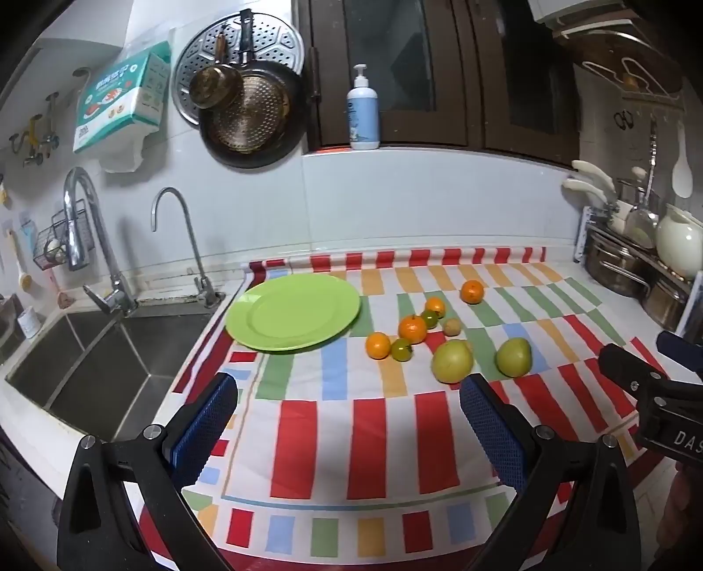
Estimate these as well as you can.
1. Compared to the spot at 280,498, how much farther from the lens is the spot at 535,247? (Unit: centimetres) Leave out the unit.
36.2
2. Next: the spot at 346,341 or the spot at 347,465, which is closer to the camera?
spot at 347,465
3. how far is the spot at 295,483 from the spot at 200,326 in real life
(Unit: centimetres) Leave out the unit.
37.0
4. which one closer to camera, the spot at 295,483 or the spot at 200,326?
spot at 295,483
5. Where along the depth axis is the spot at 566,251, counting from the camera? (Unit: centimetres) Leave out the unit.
55.6
